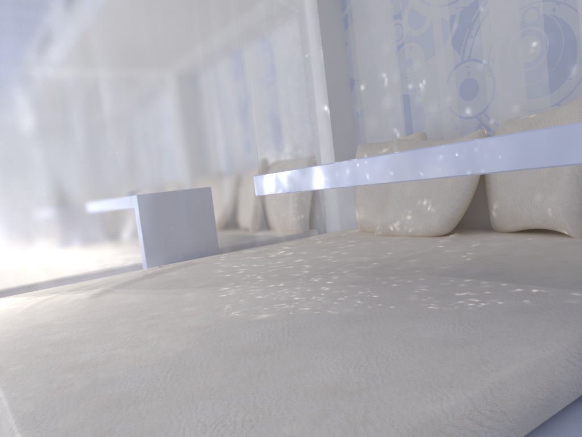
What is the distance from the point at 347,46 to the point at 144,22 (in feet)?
4.22

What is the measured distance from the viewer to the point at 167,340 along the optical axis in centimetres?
108

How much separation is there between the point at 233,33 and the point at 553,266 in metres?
2.13

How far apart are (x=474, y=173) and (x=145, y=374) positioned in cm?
71

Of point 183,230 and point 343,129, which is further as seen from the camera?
point 343,129

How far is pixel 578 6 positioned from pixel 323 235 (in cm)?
160

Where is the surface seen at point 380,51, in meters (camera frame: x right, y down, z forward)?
(0.53, -0.98, 2.97)

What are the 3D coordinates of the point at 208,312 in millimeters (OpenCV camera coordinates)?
(-212, 243, 1300)

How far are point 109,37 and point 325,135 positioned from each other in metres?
1.37

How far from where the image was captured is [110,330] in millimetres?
1256

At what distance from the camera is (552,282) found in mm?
1204

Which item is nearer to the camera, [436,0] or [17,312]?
[17,312]

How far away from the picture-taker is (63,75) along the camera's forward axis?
7.58 feet

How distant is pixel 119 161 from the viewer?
8.05 ft

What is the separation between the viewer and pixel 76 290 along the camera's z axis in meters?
1.90

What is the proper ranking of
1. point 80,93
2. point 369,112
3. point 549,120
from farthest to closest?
point 369,112, point 80,93, point 549,120

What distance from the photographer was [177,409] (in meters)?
0.74

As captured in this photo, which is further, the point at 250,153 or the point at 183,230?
the point at 250,153

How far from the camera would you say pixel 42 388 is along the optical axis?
35.4 inches

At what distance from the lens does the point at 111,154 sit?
2.44 m

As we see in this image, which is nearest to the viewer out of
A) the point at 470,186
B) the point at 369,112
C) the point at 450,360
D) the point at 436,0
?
the point at 450,360

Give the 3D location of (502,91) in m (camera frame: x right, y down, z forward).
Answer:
(1.00, -0.60, 2.38)

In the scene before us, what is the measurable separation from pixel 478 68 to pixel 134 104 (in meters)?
1.69
